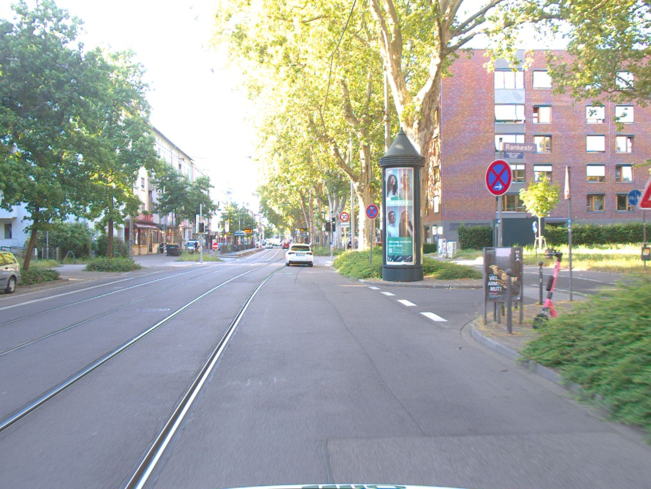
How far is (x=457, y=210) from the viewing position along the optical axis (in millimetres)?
69859

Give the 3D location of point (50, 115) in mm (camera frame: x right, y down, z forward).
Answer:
(-13118, -5872, 31178)

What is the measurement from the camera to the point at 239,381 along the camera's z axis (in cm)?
721

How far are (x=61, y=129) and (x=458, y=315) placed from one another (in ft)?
66.0

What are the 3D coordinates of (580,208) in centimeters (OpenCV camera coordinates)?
(580, -79, 1503)

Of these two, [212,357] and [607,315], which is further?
[212,357]

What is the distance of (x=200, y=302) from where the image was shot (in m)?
16.7

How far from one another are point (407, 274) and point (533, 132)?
51781 mm

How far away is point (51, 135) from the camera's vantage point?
2781 centimetres

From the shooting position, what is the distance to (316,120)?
44639mm

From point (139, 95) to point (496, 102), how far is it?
139 ft

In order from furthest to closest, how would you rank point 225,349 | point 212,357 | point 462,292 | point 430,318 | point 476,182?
1. point 476,182
2. point 462,292
3. point 430,318
4. point 225,349
5. point 212,357

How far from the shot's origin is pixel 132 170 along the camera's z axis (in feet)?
130

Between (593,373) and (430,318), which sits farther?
(430,318)

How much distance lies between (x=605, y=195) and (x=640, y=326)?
70.4m

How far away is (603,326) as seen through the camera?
22.2 ft

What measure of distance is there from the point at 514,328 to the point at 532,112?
65.3 metres

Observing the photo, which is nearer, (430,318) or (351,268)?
(430,318)

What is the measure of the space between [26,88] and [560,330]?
26336 mm

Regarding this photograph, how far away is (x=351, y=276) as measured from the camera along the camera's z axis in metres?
28.6

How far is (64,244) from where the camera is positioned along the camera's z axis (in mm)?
48278

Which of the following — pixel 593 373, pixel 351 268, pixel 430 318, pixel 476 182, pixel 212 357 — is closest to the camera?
pixel 593 373

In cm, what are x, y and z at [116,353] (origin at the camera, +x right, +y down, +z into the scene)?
(-287, 142, 900)
